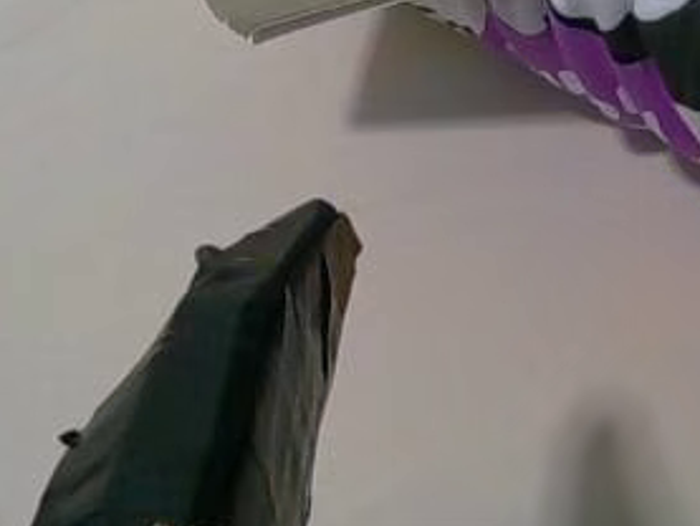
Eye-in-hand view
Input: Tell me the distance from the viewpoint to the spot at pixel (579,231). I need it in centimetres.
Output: ~20.7 cm.
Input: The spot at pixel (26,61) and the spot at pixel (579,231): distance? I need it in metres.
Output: ~0.176 m.
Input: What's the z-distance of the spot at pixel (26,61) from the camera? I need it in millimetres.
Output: ~303 mm.
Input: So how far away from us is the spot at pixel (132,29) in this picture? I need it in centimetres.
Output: ~29.3 cm.
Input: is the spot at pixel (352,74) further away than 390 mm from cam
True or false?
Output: False.
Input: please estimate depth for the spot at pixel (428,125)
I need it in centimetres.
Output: ~23.5 cm.
